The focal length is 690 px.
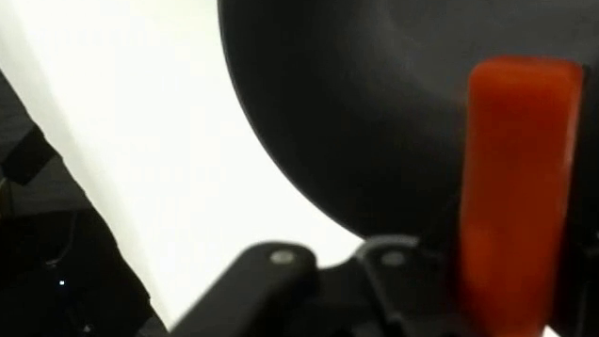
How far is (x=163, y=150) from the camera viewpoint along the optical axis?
398 mm

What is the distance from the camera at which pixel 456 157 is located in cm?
27.7

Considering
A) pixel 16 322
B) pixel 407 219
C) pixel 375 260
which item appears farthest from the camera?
pixel 16 322

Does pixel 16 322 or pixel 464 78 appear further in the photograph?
pixel 16 322

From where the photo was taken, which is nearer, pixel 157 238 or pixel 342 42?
pixel 342 42

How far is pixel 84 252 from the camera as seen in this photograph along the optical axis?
1842mm

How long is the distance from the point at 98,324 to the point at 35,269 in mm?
260

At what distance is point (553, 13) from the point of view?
0.25 meters

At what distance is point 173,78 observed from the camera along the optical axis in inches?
14.53

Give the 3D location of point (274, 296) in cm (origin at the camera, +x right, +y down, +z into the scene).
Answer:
(-0.4, 2.2, 11.8)

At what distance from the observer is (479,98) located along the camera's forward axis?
5.07 inches

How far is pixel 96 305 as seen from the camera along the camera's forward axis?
1877 mm

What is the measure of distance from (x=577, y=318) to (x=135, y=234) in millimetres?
348

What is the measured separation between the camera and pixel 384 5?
0.28 metres

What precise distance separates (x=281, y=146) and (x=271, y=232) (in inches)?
5.54

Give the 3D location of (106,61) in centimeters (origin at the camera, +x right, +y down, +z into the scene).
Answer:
(-10.1, -5.6, 38.6)

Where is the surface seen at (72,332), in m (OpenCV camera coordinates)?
(-0.565, 0.418, 1.816)

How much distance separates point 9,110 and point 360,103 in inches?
65.79

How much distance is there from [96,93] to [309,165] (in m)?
0.19

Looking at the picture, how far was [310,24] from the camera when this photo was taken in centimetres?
26.6

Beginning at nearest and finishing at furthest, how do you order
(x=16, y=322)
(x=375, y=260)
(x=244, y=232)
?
(x=375, y=260) < (x=244, y=232) < (x=16, y=322)

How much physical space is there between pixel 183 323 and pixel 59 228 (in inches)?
72.27

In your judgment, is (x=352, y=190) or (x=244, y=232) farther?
(x=244, y=232)
